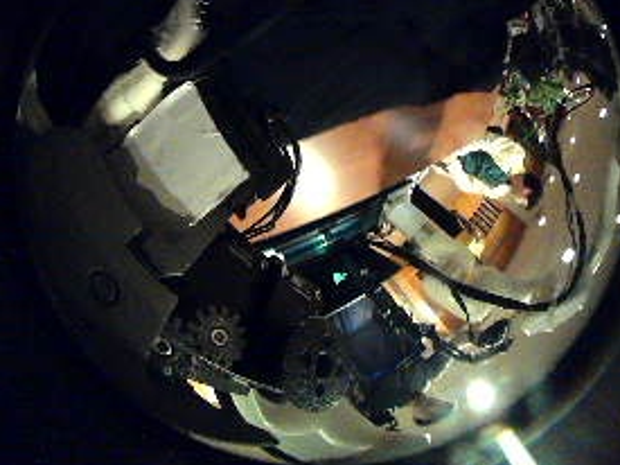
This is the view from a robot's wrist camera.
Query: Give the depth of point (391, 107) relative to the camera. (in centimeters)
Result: 16.9
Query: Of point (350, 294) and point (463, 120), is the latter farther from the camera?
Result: No
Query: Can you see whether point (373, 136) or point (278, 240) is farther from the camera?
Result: point (278, 240)
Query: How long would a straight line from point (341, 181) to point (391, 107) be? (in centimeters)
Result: 13.3
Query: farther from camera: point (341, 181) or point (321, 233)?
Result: point (321, 233)
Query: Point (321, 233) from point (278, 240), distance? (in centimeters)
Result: 11.0
